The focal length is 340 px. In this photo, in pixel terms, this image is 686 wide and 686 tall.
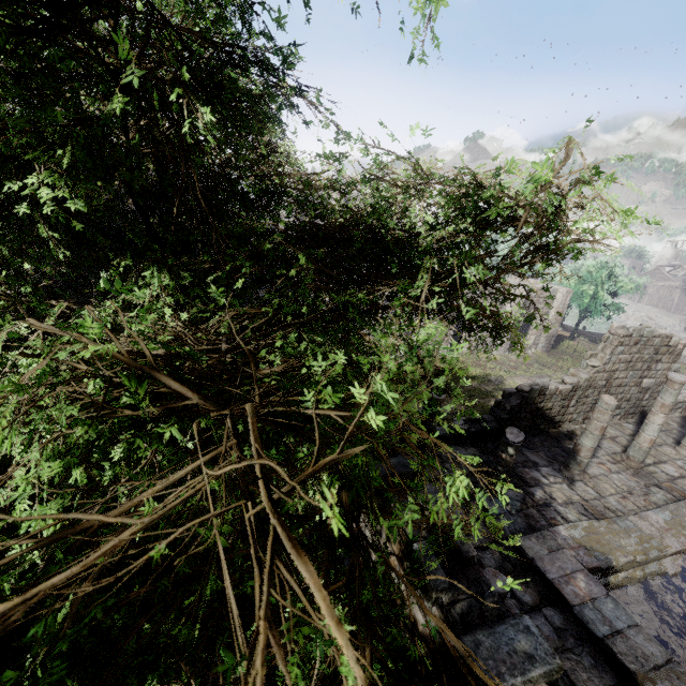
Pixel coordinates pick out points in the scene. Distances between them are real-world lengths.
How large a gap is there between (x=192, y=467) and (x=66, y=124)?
2864 millimetres

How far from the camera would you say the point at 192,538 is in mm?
4617

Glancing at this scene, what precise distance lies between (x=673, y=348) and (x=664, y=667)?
554 inches

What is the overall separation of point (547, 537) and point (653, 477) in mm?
7200

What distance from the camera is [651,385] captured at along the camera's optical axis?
16453 millimetres

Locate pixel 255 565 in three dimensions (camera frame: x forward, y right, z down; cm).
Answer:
(78, -20, 50)

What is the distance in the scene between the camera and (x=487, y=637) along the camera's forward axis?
324 centimetres

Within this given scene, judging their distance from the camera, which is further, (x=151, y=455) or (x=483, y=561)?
(x=483, y=561)

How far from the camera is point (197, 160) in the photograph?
9.56 feet

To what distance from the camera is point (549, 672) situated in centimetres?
303

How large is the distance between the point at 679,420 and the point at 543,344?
12.9 metres

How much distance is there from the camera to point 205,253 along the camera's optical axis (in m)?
3.83

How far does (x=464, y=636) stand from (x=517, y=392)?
42.1ft

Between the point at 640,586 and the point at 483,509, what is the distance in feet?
13.8

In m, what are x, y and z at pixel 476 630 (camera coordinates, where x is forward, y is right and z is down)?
(3.30, 1.29, 2.77)

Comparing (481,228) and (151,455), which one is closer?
(151,455)

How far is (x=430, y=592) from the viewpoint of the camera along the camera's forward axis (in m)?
3.75

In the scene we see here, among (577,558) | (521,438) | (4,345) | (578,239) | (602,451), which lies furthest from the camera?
(602,451)

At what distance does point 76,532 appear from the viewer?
3.14 ft

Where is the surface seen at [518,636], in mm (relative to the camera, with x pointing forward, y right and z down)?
(3266, 1669, 2791)

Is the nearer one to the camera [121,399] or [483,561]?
[121,399]

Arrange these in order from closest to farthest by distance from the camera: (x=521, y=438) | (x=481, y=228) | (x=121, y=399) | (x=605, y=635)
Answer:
1. (x=121, y=399)
2. (x=481, y=228)
3. (x=605, y=635)
4. (x=521, y=438)

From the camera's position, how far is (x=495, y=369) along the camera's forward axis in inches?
1031
